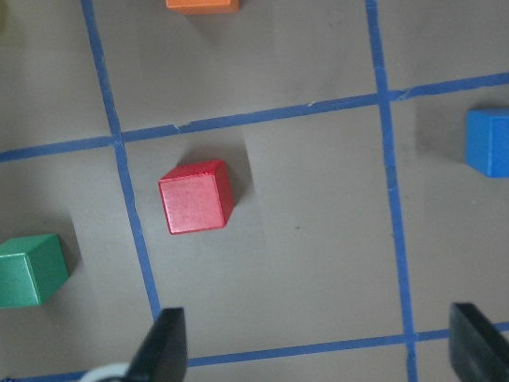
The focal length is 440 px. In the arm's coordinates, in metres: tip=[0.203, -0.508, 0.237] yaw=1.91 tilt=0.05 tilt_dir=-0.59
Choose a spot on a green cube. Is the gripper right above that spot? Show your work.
Green cube: at (23, 270)
Spot straight below the gripper: (306, 182)
Error right in the image: about -0.247 m
Error up in the image: about -0.063 m
Image right, in the arm's axes = (cos(yaw), sin(yaw)) = (cos(1.91), sin(1.91)) = (-0.333, 0.943)
Image up, in the arm's axes = (-sin(yaw), cos(yaw)) = (-0.943, -0.333)
Move = error right * image right + error up * image up = -0.247 * (-0.333, 0.943) + (-0.063) * (-0.943, -0.333) = (0.142, -0.212) m
New position = tip + move = (0.203, -0.508) + (0.142, -0.212) = (0.345, -0.720) m
Distance to move = sqrt(0.142^2 + (-0.212)^2) = 0.255 m
Lined up (within 0.02 m)? 0.255 >= 0.02, so no
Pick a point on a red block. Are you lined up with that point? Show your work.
Red block: at (196, 194)
Spot straight below the gripper: (306, 182)
Error right in the image: about -0.091 m
Error up in the image: about 0.001 m
Image right, in the arm's axes = (cos(yaw), sin(yaw)) = (cos(1.91), sin(1.91)) = (-0.333, 0.943)
Image up, in the arm's axes = (-sin(yaw), cos(yaw)) = (-0.943, -0.333)
Move = error right * image right + error up * image up = -0.091 * (-0.333, 0.943) + 0.001 * (-0.943, -0.333) = (0.029, -0.086) m
New position = tip + move = (0.203, -0.508) + (0.029, -0.086) = (0.232, -0.594) m
Distance to move = sqrt(0.029^2 + (-0.086)^2) = 0.091 m
Lined up (within 0.02 m)? 0.091 >= 0.02, so no
